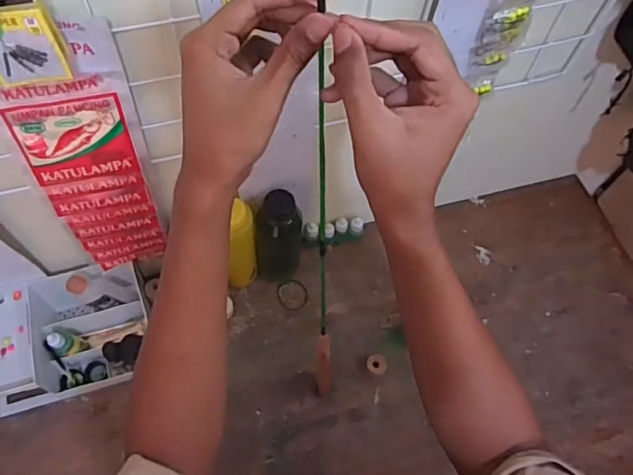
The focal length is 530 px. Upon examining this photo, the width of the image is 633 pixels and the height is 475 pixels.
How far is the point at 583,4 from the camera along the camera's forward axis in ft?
1.91

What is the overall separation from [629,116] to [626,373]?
16.02 inches

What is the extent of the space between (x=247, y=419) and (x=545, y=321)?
46.6 cm

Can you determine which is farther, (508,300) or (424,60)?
(508,300)

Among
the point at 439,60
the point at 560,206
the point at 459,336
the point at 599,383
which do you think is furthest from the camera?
the point at 560,206

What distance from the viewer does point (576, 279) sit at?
2.784 feet

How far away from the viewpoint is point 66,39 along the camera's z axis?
1.283 ft

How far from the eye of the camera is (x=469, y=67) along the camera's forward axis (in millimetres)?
555

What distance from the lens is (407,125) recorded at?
0.30 metres

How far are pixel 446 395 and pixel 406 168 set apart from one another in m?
0.17

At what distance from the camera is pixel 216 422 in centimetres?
38.4

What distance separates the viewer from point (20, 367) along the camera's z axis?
65.6cm

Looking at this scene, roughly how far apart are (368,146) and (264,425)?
522 millimetres

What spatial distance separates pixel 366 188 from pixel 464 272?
1.838ft

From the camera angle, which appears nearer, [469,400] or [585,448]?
[469,400]

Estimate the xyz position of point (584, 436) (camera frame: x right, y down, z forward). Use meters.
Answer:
(0.365, 0.273, 0.749)

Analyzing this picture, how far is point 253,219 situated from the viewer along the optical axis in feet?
2.27

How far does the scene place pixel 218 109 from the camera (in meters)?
0.31

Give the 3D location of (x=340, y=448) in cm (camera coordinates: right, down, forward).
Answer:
(3.1, 28.3, 71.4)

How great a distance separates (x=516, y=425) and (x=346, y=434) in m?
0.37

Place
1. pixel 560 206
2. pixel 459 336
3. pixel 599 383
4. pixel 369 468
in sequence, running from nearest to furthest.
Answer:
pixel 459 336 → pixel 369 468 → pixel 599 383 → pixel 560 206

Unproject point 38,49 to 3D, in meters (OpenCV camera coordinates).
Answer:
(-0.194, -0.131, 0.355)

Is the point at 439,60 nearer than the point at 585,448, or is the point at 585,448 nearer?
the point at 439,60
